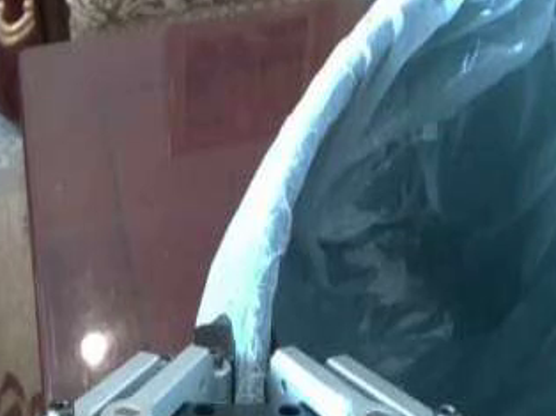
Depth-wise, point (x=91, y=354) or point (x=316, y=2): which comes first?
point (x=91, y=354)
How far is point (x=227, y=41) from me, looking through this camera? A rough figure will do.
86 centimetres
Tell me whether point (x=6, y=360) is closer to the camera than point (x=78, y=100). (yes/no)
no
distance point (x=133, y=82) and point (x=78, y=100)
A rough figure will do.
8 centimetres
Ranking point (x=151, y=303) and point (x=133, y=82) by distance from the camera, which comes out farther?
point (x=133, y=82)
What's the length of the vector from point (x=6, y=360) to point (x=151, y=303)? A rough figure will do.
61 centimetres
